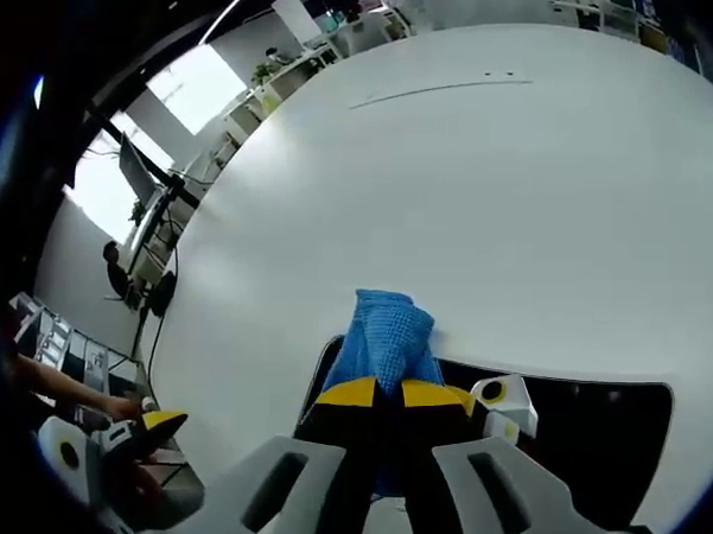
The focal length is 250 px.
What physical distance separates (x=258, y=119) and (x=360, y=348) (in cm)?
456.3

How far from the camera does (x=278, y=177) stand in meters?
0.351

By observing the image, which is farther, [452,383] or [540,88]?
[540,88]

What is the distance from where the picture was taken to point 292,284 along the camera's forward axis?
21.6 cm

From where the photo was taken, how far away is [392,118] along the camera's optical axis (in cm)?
28.3

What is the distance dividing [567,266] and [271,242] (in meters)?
0.272

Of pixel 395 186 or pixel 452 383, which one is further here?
pixel 395 186

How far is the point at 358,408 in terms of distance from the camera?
7.7cm

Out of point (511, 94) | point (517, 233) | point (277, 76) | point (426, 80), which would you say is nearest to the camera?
point (517, 233)

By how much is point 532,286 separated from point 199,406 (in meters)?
0.331

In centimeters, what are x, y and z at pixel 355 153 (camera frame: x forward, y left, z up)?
(27.4, 0.3, 13.4)

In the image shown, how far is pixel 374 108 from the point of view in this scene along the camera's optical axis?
1.062ft

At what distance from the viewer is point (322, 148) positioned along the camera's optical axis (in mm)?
326

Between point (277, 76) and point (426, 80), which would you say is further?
point (277, 76)

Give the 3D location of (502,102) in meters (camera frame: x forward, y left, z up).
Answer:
(0.205, -0.164, 0.192)

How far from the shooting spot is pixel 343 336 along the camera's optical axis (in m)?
0.163

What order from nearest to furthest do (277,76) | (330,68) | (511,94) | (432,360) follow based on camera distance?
(432,360) < (511,94) < (330,68) < (277,76)

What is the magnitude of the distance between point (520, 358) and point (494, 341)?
0.019 m

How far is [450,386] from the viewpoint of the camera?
109 mm

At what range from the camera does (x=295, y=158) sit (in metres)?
0.355

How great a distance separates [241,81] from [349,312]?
5274mm

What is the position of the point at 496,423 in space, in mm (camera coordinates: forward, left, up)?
(83, -62, -71)

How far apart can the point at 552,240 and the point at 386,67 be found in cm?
55.6
